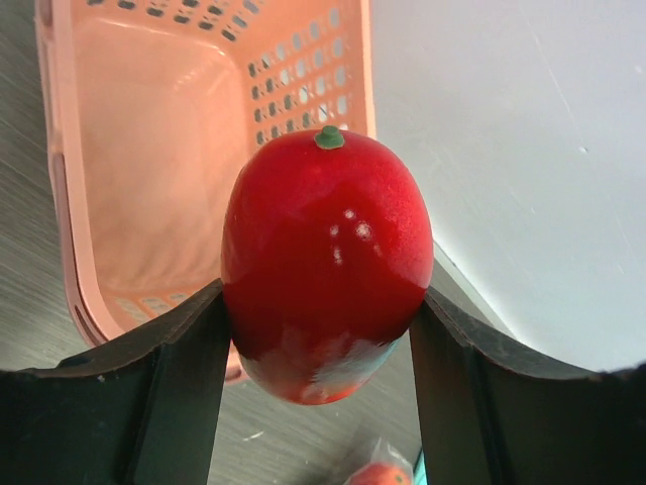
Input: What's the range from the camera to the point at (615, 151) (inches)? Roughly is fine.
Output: 14 in
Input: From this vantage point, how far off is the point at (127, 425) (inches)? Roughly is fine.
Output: 3 in
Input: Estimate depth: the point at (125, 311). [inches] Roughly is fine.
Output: 11 in
